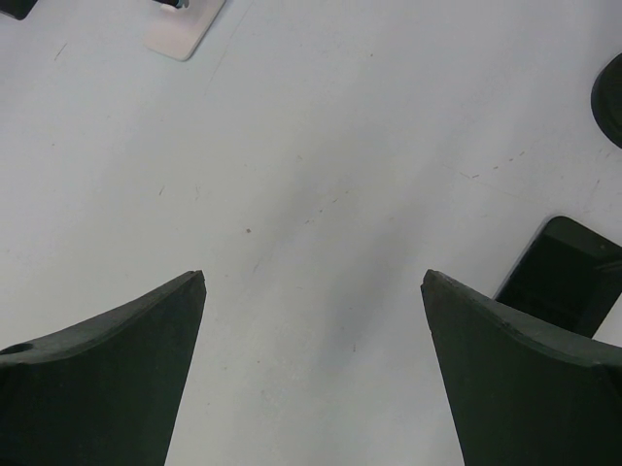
Question: Cropping away the half of the image without the black phone seen at (565, 282), which half would be kept, right or left?
Answer: right

Question: Which half of the photo could be discarded by mistake without losing the part of the small white stand seen at (178, 29), left or right?
Answer: right

